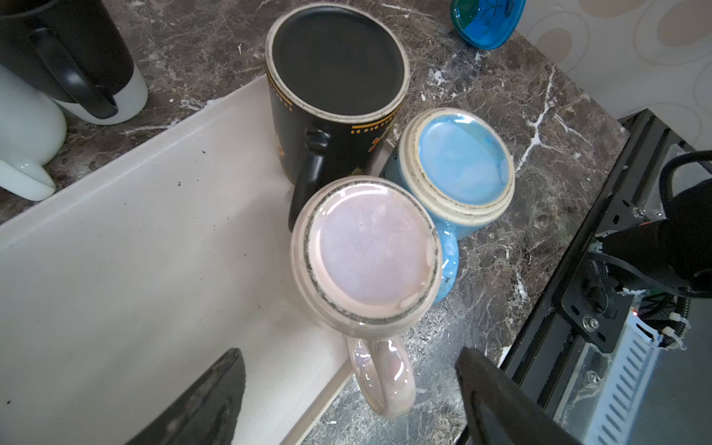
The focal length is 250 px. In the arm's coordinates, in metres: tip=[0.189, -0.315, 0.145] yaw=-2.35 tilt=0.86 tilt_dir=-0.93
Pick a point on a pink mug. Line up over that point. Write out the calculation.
Pink mug: at (370, 254)
Where the gripper would land: (323, 346)
Error right in the picture ≈ 0.014 m
Error up in the picture ≈ 0.047 m
Picture right, in the arm's axes = (cos(yaw), sin(yaw)) = (cos(-2.35), sin(-2.35)) = (-0.703, -0.711)
Picture up, in the arm's axes = (-sin(yaw), cos(yaw)) = (0.711, -0.703)
Move = error right × picture right + error up × picture up = 0.014 × (-0.703, -0.711) + 0.047 × (0.711, -0.703) = (0.024, -0.043) m
Target = tip + move = (0.189, -0.315) + (0.024, -0.043) = (0.213, -0.358) m
Distance to move = √(0.024² + (-0.043)²) = 0.049 m
Already lined up (within 0.02 m)? 0.049 ≥ 0.02, so no
